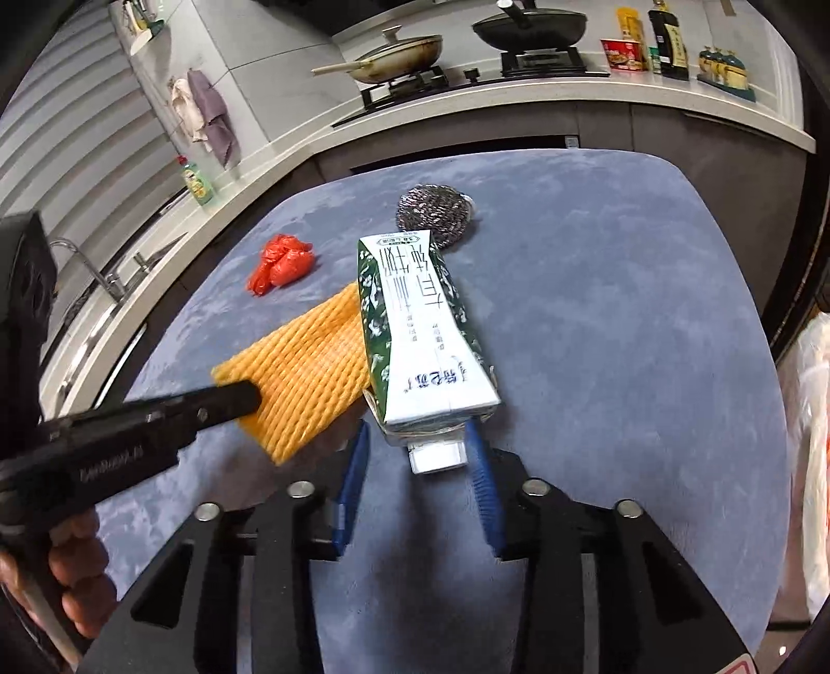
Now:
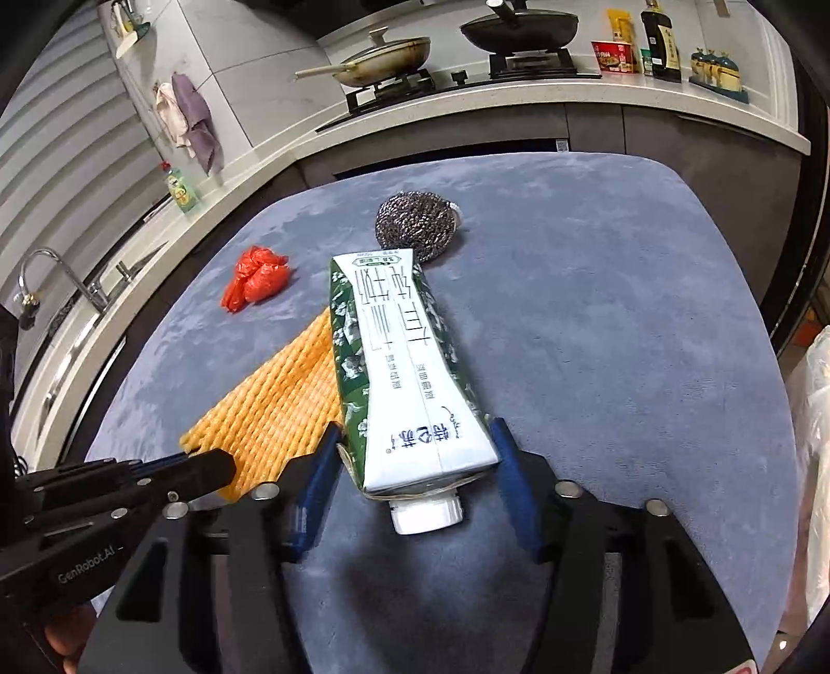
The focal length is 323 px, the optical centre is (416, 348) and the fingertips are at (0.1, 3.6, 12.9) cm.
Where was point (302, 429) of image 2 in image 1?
[329, 375]
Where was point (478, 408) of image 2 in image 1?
[483, 359]
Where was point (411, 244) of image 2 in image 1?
[429, 230]
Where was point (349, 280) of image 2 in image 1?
[375, 257]
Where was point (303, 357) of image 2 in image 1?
[334, 315]
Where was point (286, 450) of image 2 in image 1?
[311, 392]
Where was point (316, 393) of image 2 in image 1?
[344, 347]
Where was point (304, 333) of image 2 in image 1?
[336, 296]
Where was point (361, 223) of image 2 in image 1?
[380, 215]
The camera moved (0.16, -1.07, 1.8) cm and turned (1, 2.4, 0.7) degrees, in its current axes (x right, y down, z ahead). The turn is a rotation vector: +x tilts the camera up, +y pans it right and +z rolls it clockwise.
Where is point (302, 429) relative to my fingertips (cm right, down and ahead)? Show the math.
Same point in image 1: (329, 375)
Lens distortion: too large to triangulate
Depth ≈ 15.0 cm
Right of the camera ≈ -5.7 cm
Down from the camera ≈ 4.0 cm
Offset = (right, down, depth) − fingertips = (-5.7, 4.0, 15.0) − (0.1, 3.6, 12.9) = (-5.8, 0.4, 2.1) cm
Is that point where the fingertips would close? no
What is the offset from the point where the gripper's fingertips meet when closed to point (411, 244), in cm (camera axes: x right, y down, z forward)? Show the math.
Same point in image 1: (429, 230)
Lens distortion: small
With the camera's turn undone = (429, 230) rotated by (-1, -2.4, -0.7) degrees = (414, 236)
Parallax in y = 236 − 244 = -8 px, too small to triangulate
Depth ≈ 21.5 cm
Right of the camera ≈ -0.3 cm
Down from the camera ≈ -7.2 cm
Offset = (right, down, depth) − fingertips = (-0.3, -7.2, 21.5) − (0.1, 3.6, 12.9) = (-0.4, -10.8, 8.6) cm
Is that point where the fingertips would close? no
